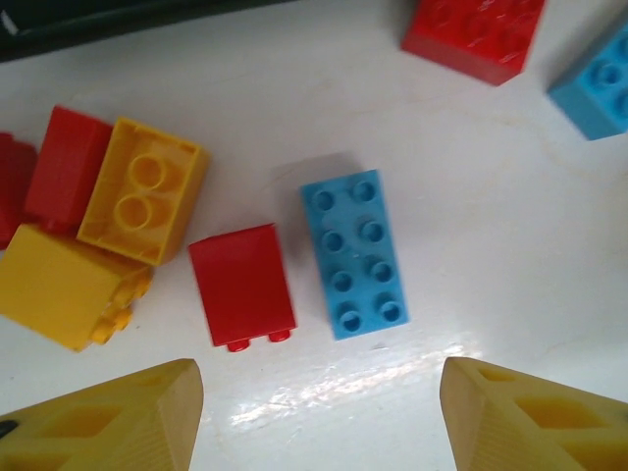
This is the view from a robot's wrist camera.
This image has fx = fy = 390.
If the yellow brick at 142,191 tows the long blue brick at 355,253 behind it, which way is the pair heading in the image, right or left? Answer: Left
To tow the bigger red brick at 473,33 over to the pale blue brick at 599,82, which way should the robot drag it, right or left? Answer: Right
Looking from the camera, where would a wedge on the bigger red brick at 473,33 stop it from drifting sideways into the long blue brick at 355,253, left or right? Answer: Left
